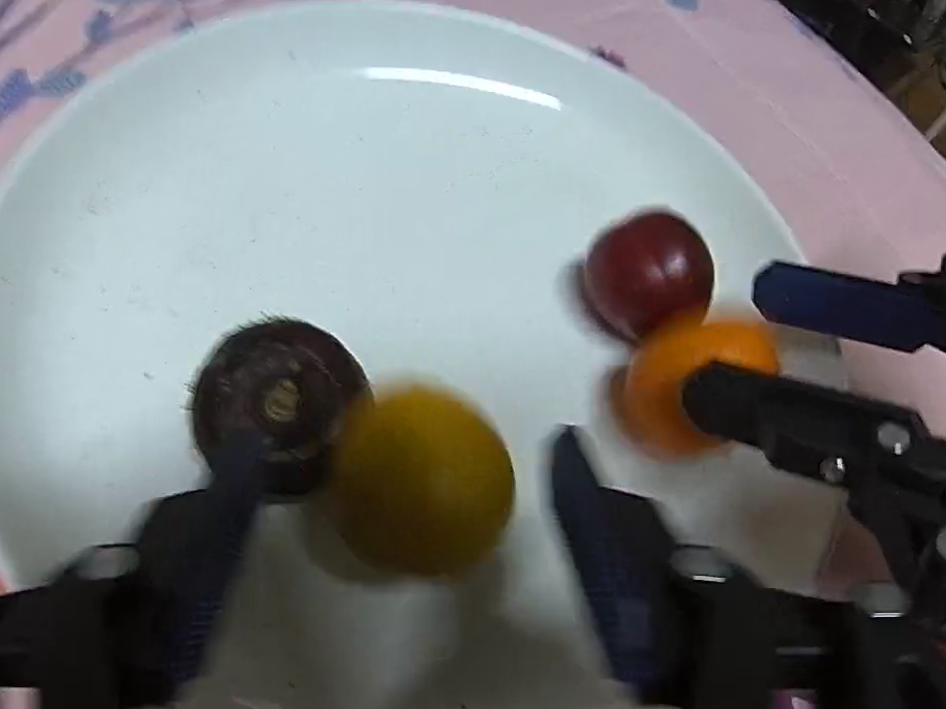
Q: gripper aperture needed for the yellow fruit near [423, 484]? Use a full sentence.
A: The yellow fruit near [423, 484] measures 0.038 metres across.
Q: Estimate the distance from the camera to the yellow fruit near [423, 484]. Use a full sentence.
A: In this image, the depth of the yellow fruit near [423, 484] is roughly 0.118 metres.
Q: How far does the plate near [309, 143] lie from the point of view of this shot? Use a full sentence.
A: The plate near [309, 143] sits 0.215 metres from the camera.
